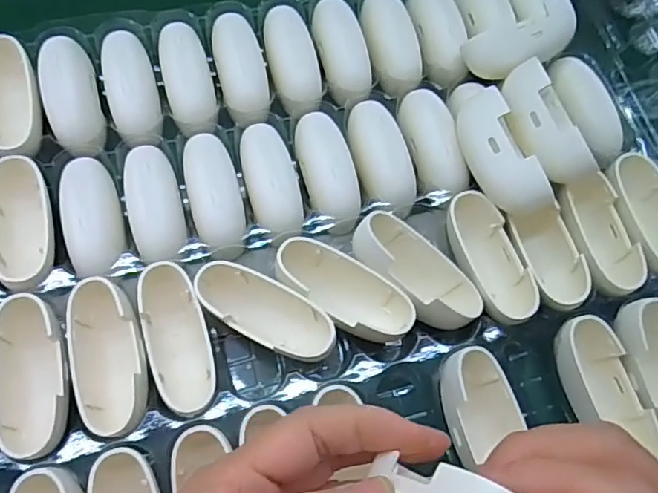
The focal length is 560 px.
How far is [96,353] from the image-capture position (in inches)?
10.36

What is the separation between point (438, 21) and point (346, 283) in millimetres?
174

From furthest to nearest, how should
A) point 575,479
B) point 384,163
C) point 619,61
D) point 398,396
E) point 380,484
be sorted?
1. point 619,61
2. point 384,163
3. point 398,396
4. point 380,484
5. point 575,479

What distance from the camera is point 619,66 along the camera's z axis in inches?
14.01

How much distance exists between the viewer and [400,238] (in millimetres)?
274

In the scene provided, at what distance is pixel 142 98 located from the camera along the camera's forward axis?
316 millimetres

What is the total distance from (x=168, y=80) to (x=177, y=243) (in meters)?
0.104

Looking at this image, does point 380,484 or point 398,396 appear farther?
point 398,396

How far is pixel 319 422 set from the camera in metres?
0.195

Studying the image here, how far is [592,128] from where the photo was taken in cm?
31.7

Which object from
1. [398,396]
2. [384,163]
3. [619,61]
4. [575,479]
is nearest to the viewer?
[575,479]

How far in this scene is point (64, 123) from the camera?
30.0 cm

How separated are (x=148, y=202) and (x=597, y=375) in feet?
0.770

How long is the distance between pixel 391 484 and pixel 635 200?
22.4 cm

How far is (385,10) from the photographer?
34.0 cm

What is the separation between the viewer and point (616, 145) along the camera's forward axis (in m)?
0.313

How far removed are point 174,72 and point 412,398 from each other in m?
0.219

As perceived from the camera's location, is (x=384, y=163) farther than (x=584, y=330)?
Yes

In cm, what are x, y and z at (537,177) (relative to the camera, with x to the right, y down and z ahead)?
(10.0, -3.3, 26.8)

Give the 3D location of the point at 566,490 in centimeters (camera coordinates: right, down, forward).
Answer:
(6.4, 6.5, 15.0)

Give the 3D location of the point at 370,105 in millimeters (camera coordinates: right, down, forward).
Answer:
(23, -79, 314)

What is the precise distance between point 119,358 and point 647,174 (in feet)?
0.945

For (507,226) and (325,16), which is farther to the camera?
(325,16)
